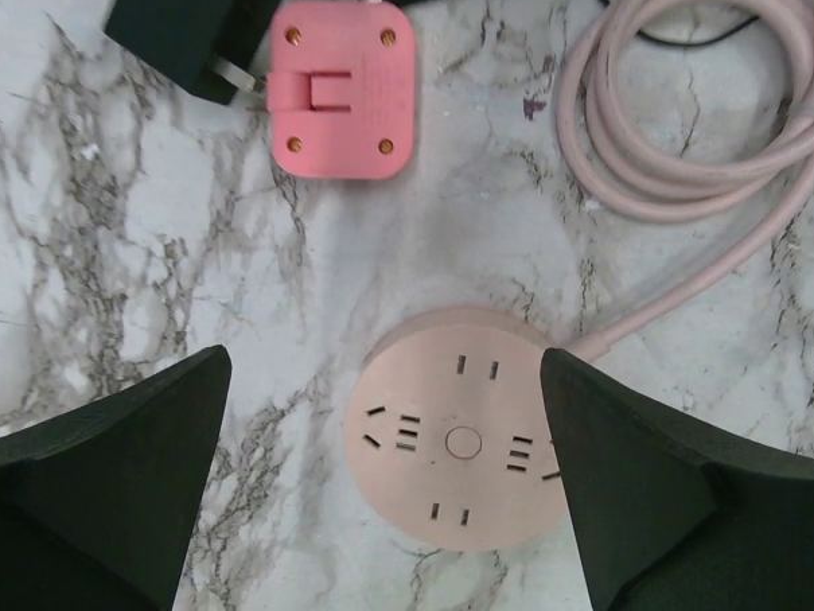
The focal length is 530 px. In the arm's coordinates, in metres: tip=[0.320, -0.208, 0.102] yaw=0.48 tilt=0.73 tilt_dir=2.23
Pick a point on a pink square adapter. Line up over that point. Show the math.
Pink square adapter: at (342, 76)
Going straight down, the gripper lands at: (421, 308)
Gap right in the image ≈ -0.029 m
Gap up in the image ≈ 0.093 m
Image right, in the arm's axes = (cos(yaw), sin(yaw)) = (cos(0.48), sin(0.48)) = (0.887, 0.462)
Image up, in the arm's axes = (-sin(yaw), cos(yaw)) = (-0.462, 0.887)
Move = gap right × image right + gap up × image up = -0.029 × (0.887, 0.462) + 0.093 × (-0.462, 0.887) = (-0.069, 0.069) m
New position = tip + move = (0.320, -0.208) + (-0.069, 0.069) = (0.251, -0.139) m
Length of the move = √((-0.069)² + 0.069²) = 0.098 m
Lined up to begin with (within 0.02 m)? 0.098 ≥ 0.02, so no
